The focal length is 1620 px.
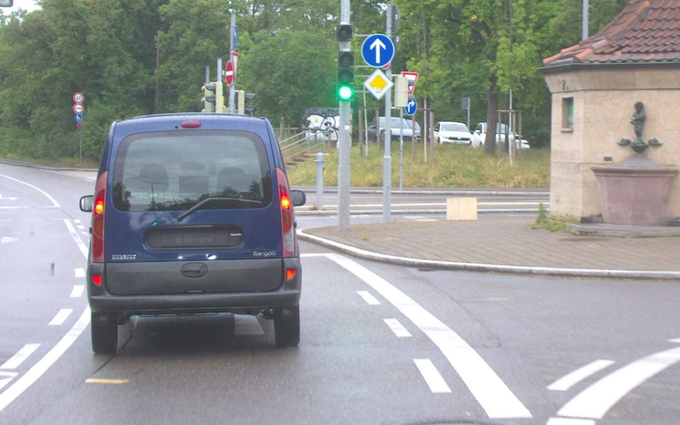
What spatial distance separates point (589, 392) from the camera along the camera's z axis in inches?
404

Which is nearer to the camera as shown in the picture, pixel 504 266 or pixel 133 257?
pixel 133 257

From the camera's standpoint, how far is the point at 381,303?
54.0ft

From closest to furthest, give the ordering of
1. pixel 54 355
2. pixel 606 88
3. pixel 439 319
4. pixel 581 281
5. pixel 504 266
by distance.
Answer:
pixel 54 355, pixel 439 319, pixel 581 281, pixel 504 266, pixel 606 88

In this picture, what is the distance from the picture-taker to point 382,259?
22345 millimetres

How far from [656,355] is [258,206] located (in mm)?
3252

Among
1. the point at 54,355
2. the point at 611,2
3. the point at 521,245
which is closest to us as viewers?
the point at 54,355

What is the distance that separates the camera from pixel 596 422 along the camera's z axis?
9.28 meters

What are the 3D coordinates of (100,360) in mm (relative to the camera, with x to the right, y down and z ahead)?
(-1767, 1085, 11986)

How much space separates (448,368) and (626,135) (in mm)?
14200

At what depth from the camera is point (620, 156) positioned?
82.1 ft

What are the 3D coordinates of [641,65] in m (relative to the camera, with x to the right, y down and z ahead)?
(4.56, -2.21, 24.43)

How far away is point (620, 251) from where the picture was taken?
21840 mm

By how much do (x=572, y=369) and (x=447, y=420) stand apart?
2.28m

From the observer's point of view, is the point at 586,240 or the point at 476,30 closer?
the point at 586,240

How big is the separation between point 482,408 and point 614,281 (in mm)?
9576

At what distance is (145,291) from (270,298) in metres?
0.88

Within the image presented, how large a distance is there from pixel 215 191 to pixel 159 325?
104 cm

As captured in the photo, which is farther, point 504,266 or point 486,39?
point 486,39

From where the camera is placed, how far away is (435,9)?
2270 inches

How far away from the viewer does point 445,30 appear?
61.2 meters

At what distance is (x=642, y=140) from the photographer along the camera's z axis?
2478cm

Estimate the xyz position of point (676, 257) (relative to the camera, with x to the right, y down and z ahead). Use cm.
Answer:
(437, 58, 2096)
